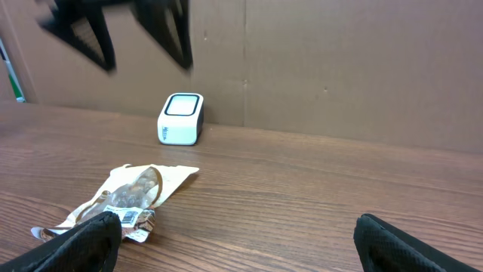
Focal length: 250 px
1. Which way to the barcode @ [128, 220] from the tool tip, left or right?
Left.
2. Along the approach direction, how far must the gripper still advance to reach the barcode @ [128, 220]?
~15.7 cm.
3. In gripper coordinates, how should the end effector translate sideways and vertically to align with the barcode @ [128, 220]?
13.7 cm to the left; 14.9 cm down.
